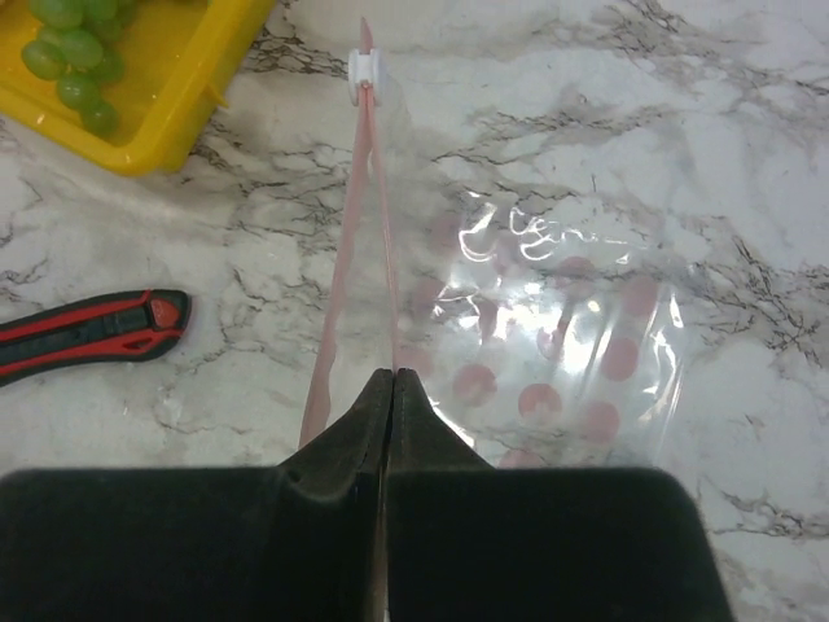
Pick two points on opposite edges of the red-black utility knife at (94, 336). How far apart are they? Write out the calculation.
Physical size ~ 3.4 cm
Endpoints: (88, 299), (98, 360)
Size in pixels = sqrt((98 - 88)**2 + (360 - 299)**2) = 62 px
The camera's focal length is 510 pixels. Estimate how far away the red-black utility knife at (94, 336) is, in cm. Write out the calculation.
Depth = focal length * physical size / size in pixels = 510 * 3.4 / 62 = 28.0 cm
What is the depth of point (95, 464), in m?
0.291
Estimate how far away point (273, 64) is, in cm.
29.9
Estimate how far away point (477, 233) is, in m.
0.306
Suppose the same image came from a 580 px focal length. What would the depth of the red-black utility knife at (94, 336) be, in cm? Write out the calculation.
Depth = focal length * physical size / size in pixels = 580 * 3.4 / 62 = 31.8 cm
